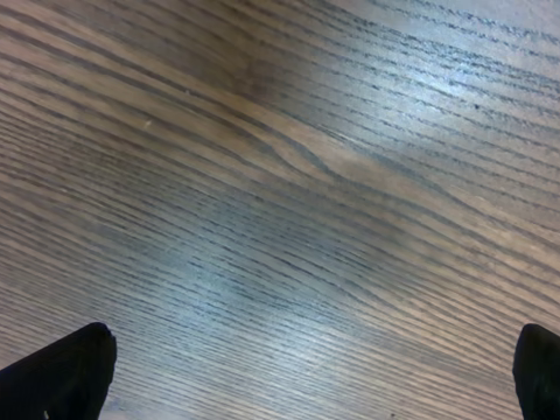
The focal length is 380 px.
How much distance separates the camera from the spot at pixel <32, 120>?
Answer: 15.0 centimeters.
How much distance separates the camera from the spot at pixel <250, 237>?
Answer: 15.9 centimeters.
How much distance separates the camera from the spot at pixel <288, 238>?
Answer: 15.8 centimeters.
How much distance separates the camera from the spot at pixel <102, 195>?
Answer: 15.8 centimeters.
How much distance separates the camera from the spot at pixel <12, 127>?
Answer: 15.1 centimeters.
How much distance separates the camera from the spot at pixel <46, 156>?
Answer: 15.4 centimeters.
